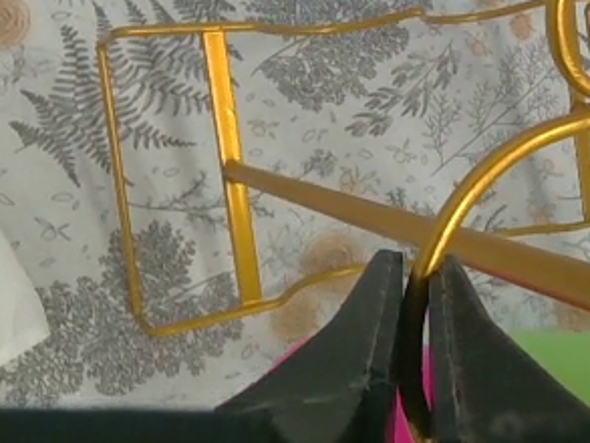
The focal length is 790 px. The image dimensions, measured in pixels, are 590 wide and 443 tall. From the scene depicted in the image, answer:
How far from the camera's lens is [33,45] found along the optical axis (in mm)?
460

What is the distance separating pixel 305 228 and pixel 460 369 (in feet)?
1.302

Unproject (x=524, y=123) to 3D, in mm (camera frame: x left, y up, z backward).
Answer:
(-165, 70, -545)

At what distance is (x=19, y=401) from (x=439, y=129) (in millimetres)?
296

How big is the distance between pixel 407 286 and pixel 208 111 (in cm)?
36.8

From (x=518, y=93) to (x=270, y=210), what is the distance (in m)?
0.206

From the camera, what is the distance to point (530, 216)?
1.749ft

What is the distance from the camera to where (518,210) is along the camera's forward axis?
1.743ft

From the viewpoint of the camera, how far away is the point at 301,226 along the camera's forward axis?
48.4 cm

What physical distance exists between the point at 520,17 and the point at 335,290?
254 millimetres

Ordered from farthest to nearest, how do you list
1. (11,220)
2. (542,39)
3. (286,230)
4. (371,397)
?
(542,39), (286,230), (11,220), (371,397)

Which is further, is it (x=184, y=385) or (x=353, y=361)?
(x=184, y=385)

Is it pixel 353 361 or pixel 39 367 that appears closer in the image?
pixel 353 361

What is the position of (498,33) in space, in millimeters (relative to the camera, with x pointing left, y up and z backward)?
(-148, 138, -552)

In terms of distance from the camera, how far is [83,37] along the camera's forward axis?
1.539ft

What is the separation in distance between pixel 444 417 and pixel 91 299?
0.391 m

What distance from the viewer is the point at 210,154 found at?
18.81 inches

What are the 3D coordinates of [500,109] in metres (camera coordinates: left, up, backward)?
(-0.146, 0.079, -0.541)

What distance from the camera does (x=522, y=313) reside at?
518mm

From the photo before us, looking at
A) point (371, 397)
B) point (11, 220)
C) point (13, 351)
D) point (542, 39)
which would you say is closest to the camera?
point (371, 397)

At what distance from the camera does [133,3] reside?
1.576ft

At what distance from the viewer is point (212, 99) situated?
0.470 meters

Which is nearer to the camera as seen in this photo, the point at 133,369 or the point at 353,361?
the point at 353,361
